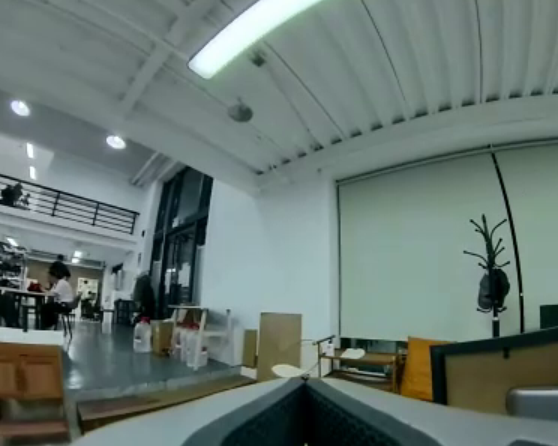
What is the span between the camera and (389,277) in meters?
2.073

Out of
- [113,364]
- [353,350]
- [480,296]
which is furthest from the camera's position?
[113,364]

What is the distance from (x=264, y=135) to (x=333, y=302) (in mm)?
2017

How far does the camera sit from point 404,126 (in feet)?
7.064

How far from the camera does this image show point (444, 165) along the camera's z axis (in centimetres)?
206.1

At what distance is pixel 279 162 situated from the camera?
3.118 meters

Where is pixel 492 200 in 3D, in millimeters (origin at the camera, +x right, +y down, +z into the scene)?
(1997, -310, 1650)

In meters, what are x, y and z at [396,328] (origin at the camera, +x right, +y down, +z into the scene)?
(1.135, 0.989, 1.847)

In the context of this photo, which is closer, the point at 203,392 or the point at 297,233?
the point at 203,392

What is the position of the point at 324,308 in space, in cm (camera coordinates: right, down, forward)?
(47.0, 88.4, 220.3)

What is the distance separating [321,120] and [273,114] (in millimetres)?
500

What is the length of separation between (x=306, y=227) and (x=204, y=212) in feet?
9.411

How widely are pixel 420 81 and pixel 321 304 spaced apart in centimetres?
235.5

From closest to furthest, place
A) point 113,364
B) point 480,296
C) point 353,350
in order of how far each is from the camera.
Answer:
point 480,296
point 353,350
point 113,364

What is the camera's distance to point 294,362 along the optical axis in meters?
2.177

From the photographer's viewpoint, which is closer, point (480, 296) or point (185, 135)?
point (480, 296)

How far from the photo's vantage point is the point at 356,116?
223.7 cm

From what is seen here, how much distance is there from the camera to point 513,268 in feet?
4.453

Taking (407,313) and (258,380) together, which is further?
(258,380)

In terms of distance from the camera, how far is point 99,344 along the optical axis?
2917mm

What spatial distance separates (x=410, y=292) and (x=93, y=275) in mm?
8140

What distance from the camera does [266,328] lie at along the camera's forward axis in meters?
2.570

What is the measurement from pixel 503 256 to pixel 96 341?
18.650ft
